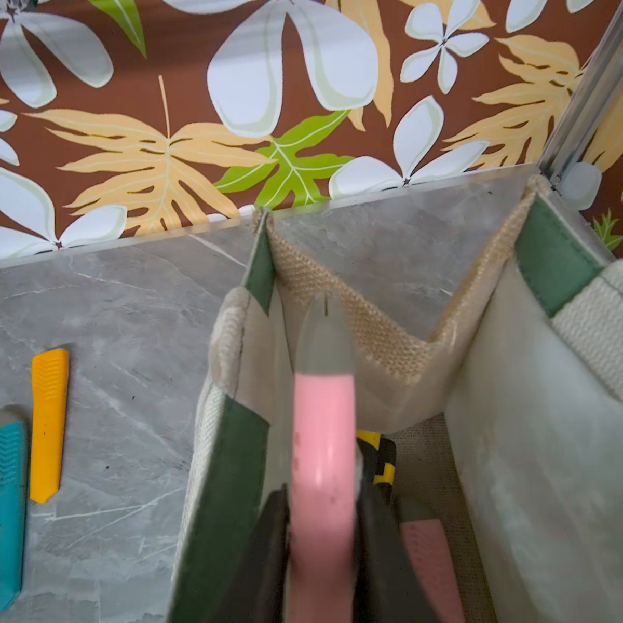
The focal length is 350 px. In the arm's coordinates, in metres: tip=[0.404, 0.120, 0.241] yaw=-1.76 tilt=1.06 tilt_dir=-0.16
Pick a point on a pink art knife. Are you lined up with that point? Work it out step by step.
Pink art knife: pixel (323, 430)
Where the gripper would land if lowered vertically: (315, 510)
Error right in the image: about 0.004 m
Error up in the image: about 0.010 m
Image right, in the arm's axes = (cos(yaw), sin(yaw)) = (cos(-1.76), sin(-1.76)) = (-0.188, -0.982)
Image up, in the arm's axes = (-sin(yaw), cos(yaw)) = (0.982, -0.188)
Move = error right * image right + error up * image up = 0.004 * (-0.188, -0.982) + 0.010 * (0.982, -0.188) = (0.009, -0.006) m
New position = tip + move = (0.404, 0.120) + (0.009, -0.006) = (0.413, 0.114) m
Distance to move = sqrt(0.009^2 + (-0.006)^2) = 0.011 m
Lined up (within 0.02 m)? 0.011 < 0.02, so yes
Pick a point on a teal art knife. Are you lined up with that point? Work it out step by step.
Teal art knife: pixel (4, 508)
Where the gripper would land if lowered vertically: (315, 510)
Error right in the image: about -0.280 m
Error up in the image: about 0.025 m
Image right, in the arm's axes = (cos(yaw), sin(yaw)) = (cos(-1.76), sin(-1.76)) = (-0.188, -0.982)
Image up, in the arm's axes = (-sin(yaw), cos(yaw)) = (0.982, -0.188)
Move = error right * image right + error up * image up = -0.280 * (-0.188, -0.982) + 0.025 * (0.982, -0.188) = (0.077, 0.270) m
New position = tip + move = (0.404, 0.120) + (0.077, 0.270) = (0.481, 0.390) m
Distance to move = sqrt(0.077^2 + 0.270^2) = 0.281 m
Lined up (within 0.02 m)? 0.281 >= 0.02, so no
